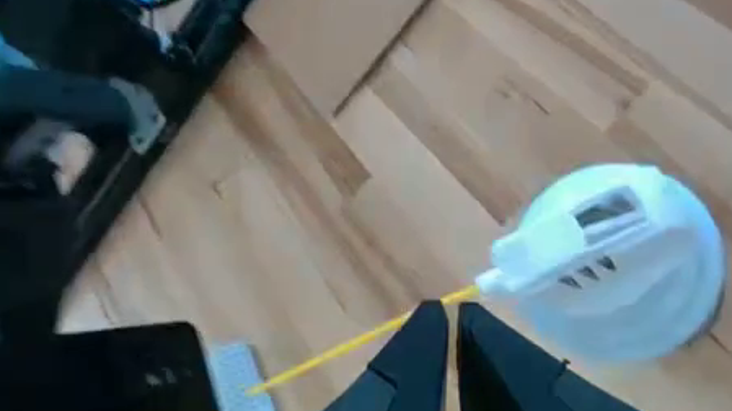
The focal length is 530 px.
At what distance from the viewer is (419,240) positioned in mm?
385

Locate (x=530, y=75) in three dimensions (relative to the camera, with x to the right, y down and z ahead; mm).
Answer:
(113, -88, 359)

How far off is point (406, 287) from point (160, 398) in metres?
0.18

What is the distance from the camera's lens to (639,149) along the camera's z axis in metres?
0.31

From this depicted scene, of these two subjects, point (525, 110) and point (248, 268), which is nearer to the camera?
point (525, 110)

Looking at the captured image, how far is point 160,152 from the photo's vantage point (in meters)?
0.58

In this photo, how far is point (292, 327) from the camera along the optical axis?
43.8cm

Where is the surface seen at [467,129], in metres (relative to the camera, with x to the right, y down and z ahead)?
(0.073, -0.054, 0.379)

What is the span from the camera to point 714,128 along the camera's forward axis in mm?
289

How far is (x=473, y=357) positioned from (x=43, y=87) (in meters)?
0.19

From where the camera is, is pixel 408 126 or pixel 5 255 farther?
pixel 408 126

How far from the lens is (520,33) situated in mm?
368

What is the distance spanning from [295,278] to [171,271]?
0.16 meters

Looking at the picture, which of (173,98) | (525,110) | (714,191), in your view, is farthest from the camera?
(173,98)

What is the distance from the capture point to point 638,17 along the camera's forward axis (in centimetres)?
32.5

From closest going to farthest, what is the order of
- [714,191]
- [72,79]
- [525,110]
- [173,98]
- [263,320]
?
[72,79]
[714,191]
[525,110]
[263,320]
[173,98]

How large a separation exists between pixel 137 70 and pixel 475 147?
0.34 meters

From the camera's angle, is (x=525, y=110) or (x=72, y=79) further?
(x=525, y=110)

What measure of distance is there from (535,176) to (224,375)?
0.940 ft

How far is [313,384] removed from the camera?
417mm

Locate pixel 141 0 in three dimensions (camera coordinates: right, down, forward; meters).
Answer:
(-0.209, -0.191, 0.520)

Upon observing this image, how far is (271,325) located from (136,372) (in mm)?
204

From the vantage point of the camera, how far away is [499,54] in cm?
37.5
